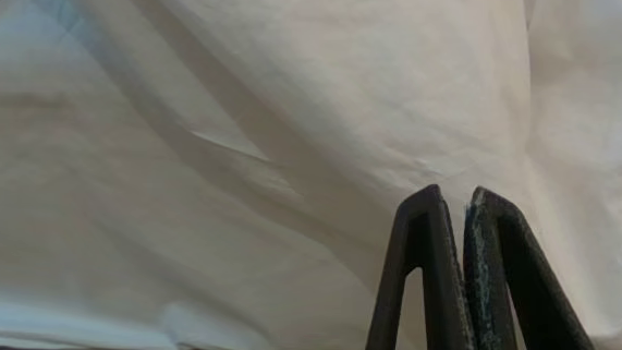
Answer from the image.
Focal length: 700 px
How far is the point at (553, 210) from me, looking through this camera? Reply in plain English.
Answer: The point at (553, 210) has a depth from the camera of 33.4 cm.
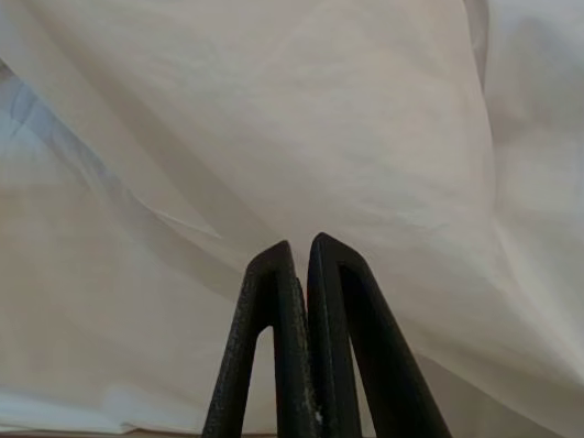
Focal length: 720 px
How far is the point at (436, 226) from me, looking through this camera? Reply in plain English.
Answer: The point at (436, 226) has a depth from the camera of 33.4 cm.
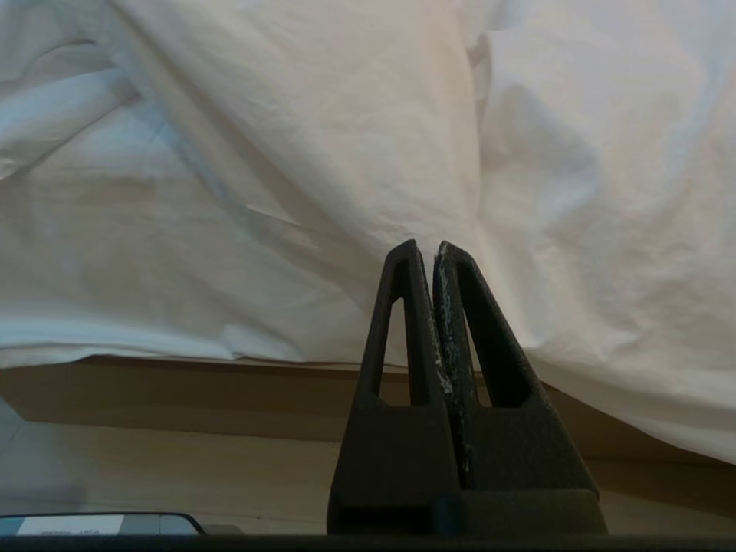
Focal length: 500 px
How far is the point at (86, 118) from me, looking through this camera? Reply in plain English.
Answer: The point at (86, 118) has a depth from the camera of 45.7 cm.
